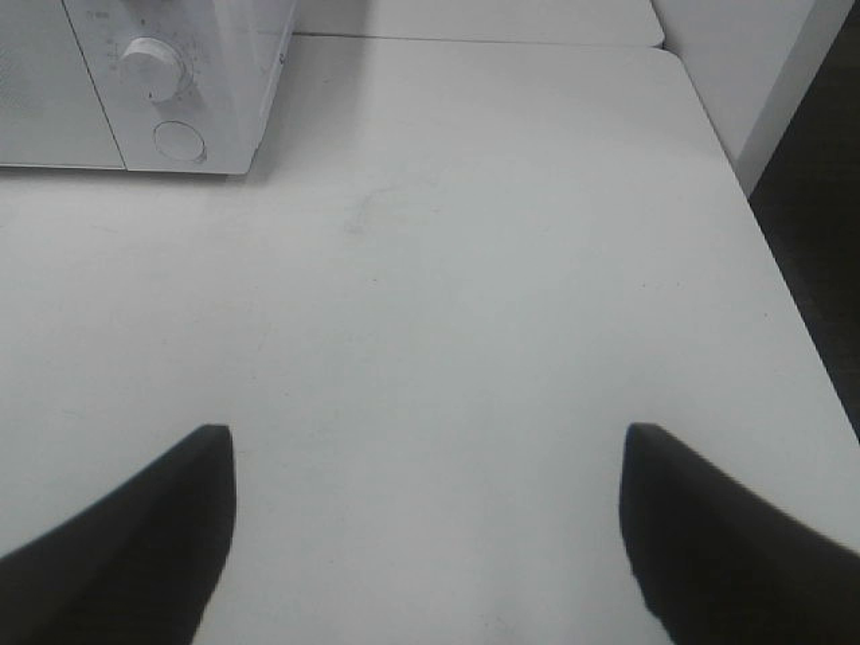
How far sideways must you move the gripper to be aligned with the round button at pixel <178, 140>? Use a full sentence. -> Measured left/right from the fingertips, the round button at pixel <178, 140> sits 0.175 m to the left.
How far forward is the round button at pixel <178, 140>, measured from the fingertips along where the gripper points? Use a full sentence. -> The along-axis distance from the fingertips to the round button at pixel <178, 140> works out to 0.400 m.
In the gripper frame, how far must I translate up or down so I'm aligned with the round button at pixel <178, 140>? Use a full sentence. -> In the gripper frame, the round button at pixel <178, 140>'s up/down displacement from the approach line is 0.003 m up.
